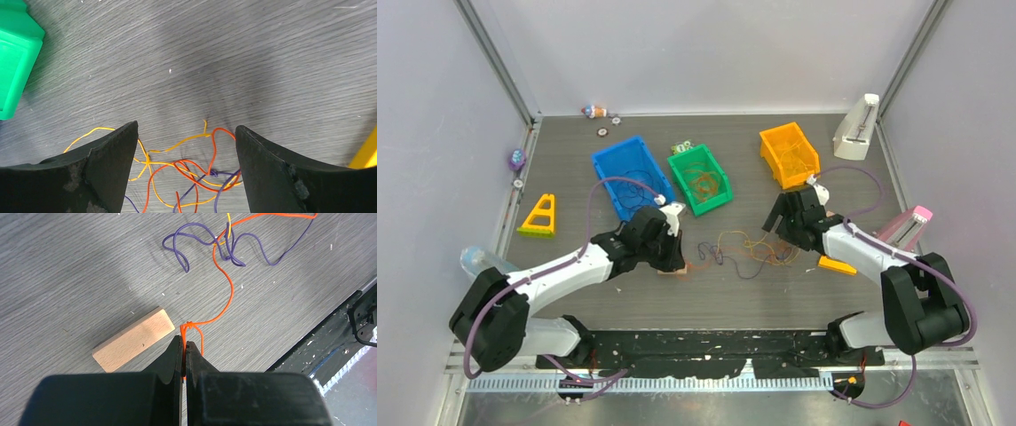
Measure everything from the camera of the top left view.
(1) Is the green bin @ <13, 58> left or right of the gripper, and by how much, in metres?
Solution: Left by 0.16 m.
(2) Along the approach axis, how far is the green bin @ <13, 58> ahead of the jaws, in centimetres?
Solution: 6 cm.
